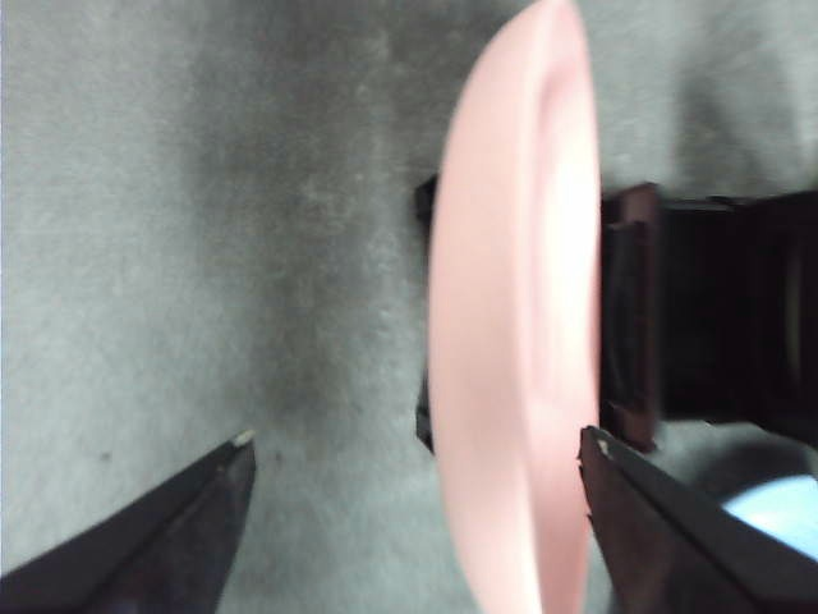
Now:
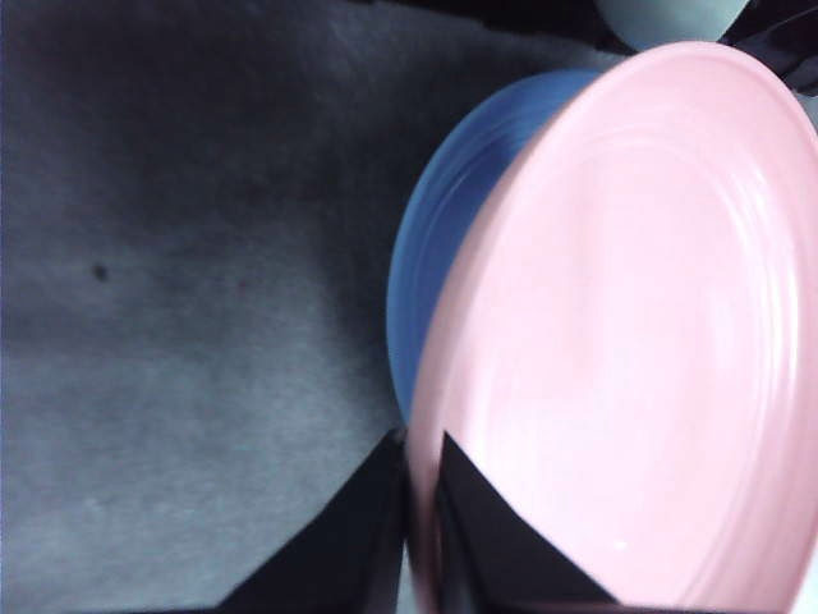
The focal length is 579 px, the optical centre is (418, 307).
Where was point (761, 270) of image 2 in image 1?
out of view
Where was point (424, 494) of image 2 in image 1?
moved
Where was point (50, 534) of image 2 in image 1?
out of view
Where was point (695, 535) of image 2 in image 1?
out of view
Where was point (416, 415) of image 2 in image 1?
moved
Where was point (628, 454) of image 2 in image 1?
out of view
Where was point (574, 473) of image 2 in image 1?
out of view
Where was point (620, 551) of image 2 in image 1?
out of view
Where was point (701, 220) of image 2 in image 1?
out of view
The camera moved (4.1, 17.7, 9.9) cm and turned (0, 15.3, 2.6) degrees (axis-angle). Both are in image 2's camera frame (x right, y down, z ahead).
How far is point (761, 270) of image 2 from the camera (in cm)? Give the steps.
Match in image 1: out of view, so can't triangulate
Depth ≈ 21.2 cm
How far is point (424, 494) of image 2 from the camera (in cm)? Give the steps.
Match in image 1: it moved, so can't triangulate
Depth ≈ 10.0 cm
